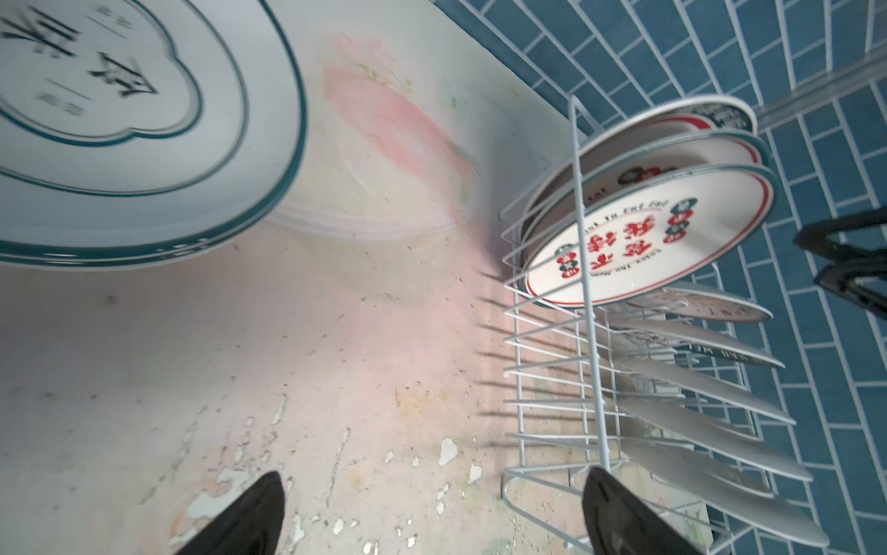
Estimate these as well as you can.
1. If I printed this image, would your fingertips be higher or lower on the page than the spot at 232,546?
Higher.
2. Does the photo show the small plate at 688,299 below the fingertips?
No.
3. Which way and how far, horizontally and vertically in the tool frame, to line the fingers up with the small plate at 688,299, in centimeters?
Right 30.1 centimeters, down 6.9 centimeters.
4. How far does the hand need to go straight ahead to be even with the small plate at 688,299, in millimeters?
~256 millimeters.
